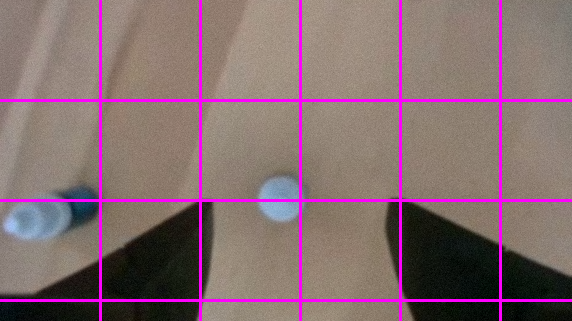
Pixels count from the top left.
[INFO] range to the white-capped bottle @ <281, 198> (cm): 16.1
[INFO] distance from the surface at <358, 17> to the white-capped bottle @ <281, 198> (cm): 9.2
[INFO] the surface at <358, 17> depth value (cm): 18.3
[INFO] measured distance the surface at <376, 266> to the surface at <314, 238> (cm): 3.1
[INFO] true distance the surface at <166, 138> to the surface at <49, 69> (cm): 6.5
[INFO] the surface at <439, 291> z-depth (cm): 8.2
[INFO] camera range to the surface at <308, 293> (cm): 18.3
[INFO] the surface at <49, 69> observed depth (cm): 18.0
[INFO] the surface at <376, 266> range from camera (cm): 18.4
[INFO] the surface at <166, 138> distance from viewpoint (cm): 18.2
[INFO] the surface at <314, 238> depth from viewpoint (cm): 18.3
